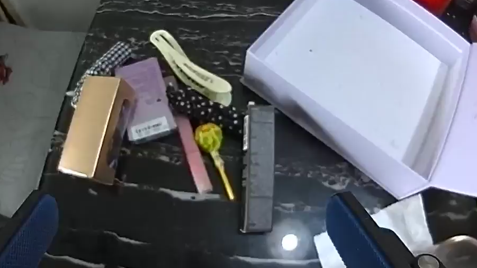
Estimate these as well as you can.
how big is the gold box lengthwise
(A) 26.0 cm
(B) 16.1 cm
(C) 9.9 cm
C
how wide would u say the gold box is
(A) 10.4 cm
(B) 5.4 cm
B
